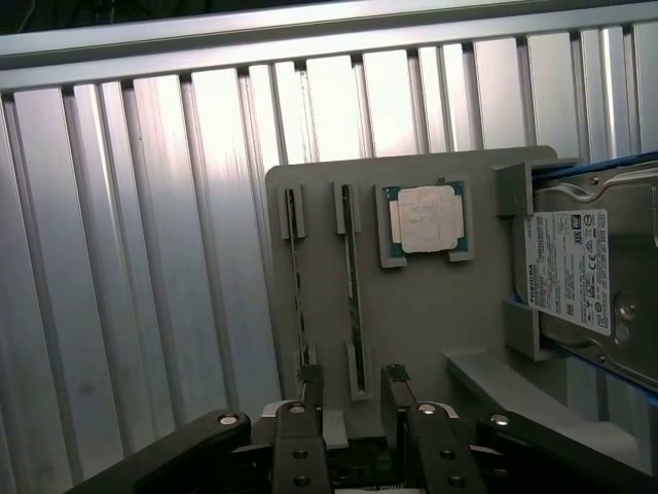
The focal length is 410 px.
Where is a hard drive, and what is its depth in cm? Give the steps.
Pixel: (586, 249)
Opposite edges: (586, 166), (586, 359)
Apparent size = 359 − 166 = 193 px
True size ≈ 10.4 cm
Depth = focal length × true size ÷ apparent size = 410 × 10.4 ÷ 193 = 22.1 cm
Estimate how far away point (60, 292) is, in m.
0.28
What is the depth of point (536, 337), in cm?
25.3
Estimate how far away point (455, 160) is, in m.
0.28
